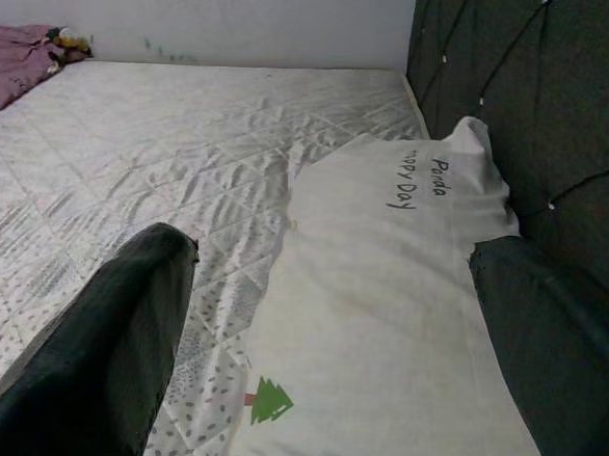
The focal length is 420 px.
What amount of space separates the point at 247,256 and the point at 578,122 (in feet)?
1.567

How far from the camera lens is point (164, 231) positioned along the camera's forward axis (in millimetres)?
89

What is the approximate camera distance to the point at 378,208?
491 mm

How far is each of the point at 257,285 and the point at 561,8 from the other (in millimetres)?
517

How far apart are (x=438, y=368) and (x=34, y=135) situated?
105.4 centimetres

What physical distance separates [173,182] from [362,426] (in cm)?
66.2

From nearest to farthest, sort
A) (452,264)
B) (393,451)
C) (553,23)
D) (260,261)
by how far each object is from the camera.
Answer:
(393,451) < (452,264) < (553,23) < (260,261)

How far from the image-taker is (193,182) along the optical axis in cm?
85.6

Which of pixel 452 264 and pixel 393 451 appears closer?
pixel 393 451

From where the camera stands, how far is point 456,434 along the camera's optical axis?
0.300 m

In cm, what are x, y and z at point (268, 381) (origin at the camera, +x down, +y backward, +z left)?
(14.0, -38.4, 3.3)

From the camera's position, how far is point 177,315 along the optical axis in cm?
8.9

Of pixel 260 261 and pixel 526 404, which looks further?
pixel 260 261

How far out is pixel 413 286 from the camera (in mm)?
394

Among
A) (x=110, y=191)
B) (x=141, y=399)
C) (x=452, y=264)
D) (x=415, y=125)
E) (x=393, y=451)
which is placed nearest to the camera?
(x=141, y=399)

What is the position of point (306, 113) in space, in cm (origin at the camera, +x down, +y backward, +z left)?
(-29.9, -111.4, -0.4)

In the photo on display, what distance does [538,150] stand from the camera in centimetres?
51.2

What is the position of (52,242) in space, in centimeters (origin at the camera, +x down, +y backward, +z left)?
(2.4, -70.4, 42.0)

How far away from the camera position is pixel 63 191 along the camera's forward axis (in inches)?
32.29

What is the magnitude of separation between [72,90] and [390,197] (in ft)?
3.678

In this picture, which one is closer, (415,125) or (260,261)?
(260,261)

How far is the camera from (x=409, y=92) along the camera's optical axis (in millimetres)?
1221

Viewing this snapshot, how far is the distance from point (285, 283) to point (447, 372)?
0.194m
